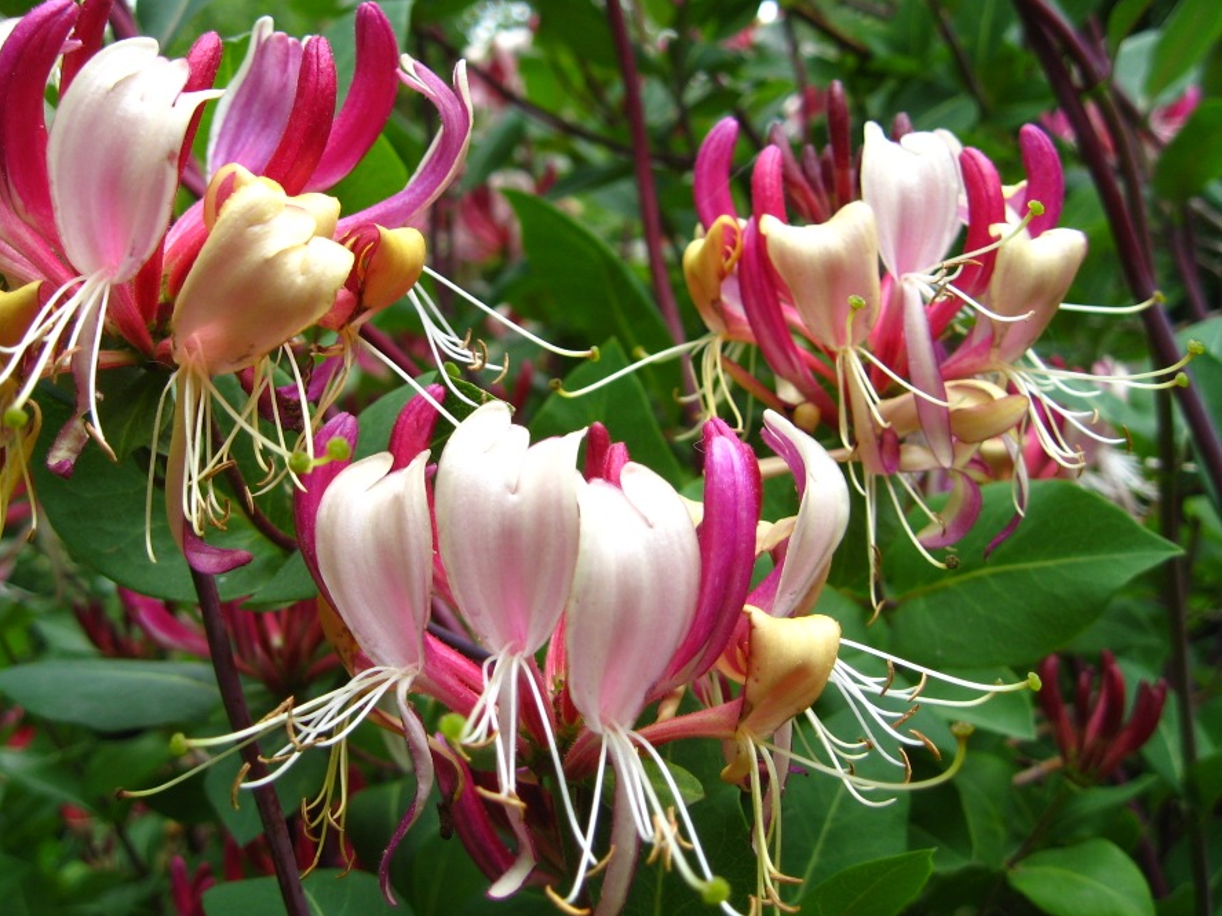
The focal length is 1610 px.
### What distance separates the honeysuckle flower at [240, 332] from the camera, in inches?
About 5.2 inches from the camera.

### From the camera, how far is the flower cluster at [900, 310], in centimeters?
Roughly 17.5 centimeters.

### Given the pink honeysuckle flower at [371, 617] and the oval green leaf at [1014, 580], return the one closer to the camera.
The pink honeysuckle flower is closer to the camera.

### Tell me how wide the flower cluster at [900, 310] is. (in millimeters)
roughly 55 millimeters

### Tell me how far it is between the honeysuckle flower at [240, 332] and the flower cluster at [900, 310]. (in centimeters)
It's about 7.7 centimeters.

